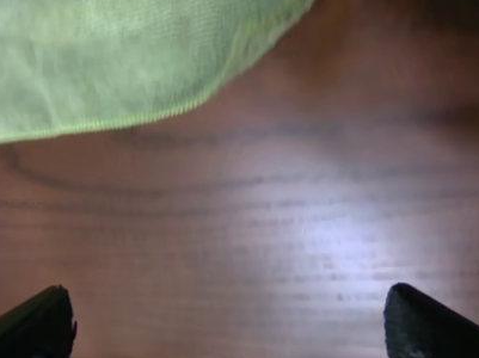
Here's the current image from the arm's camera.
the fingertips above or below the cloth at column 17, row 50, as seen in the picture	below
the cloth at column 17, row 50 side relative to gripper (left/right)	left
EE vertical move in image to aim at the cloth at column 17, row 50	up
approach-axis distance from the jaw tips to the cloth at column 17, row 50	13.2 cm
